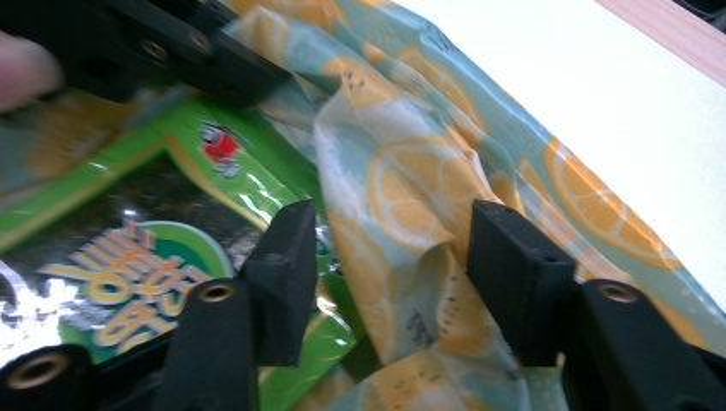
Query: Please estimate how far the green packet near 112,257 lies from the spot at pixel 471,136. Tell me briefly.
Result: I get 11.7 cm.
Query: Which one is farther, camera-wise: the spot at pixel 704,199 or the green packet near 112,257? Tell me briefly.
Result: Looks like the spot at pixel 704,199.
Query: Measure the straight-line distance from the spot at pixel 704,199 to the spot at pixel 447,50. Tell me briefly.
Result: Straight line: 15.9 cm.
